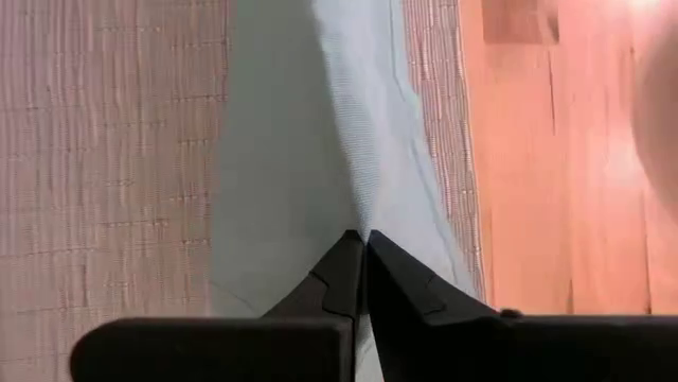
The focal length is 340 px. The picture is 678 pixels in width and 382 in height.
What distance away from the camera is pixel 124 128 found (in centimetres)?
19.5

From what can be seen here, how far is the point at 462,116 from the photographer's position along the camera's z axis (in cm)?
20.3

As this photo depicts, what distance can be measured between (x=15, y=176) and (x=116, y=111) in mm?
65

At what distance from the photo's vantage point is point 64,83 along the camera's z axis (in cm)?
19.5

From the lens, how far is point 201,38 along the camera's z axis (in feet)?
0.66

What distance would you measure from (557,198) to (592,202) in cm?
2.2

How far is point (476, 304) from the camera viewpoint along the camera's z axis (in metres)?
0.06

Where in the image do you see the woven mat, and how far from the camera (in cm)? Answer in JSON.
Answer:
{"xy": [106, 149], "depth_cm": 19.3}

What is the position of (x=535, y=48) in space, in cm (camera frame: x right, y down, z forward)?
(11.9, -8.8, 20.8)

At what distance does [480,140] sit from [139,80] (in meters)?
0.20

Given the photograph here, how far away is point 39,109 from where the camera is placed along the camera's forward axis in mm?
194

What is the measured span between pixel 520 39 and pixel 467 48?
3.4 centimetres

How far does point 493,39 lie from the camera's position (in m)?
0.21

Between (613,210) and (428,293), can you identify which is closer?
(428,293)

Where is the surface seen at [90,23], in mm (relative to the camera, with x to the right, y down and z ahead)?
(-145, -98, 198)

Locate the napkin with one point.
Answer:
[307,126]

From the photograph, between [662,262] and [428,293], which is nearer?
[428,293]

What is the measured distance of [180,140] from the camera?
195 mm
